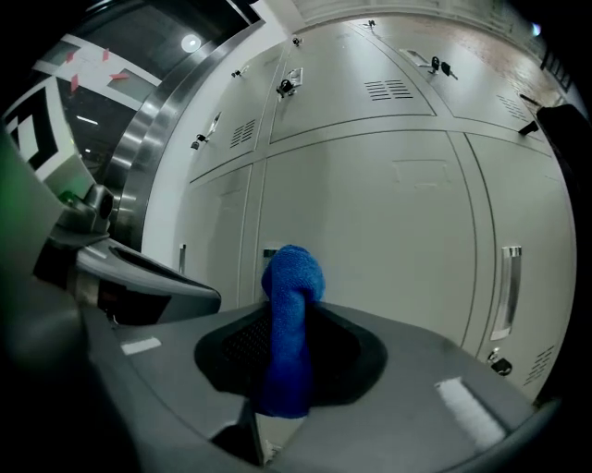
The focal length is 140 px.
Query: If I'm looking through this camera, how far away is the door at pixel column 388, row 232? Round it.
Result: about 0.12 m
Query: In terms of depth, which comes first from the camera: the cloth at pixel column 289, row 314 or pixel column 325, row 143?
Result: the cloth at pixel column 289, row 314
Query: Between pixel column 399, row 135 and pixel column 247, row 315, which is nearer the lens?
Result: pixel column 247, row 315
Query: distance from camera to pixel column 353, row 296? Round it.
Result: about 0.13 m
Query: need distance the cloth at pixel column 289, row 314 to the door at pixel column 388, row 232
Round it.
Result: about 0.12 m
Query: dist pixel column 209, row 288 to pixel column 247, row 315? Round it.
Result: about 0.05 m
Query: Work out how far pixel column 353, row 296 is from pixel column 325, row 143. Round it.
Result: about 0.19 m
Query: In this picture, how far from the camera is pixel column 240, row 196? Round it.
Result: about 0.22 m
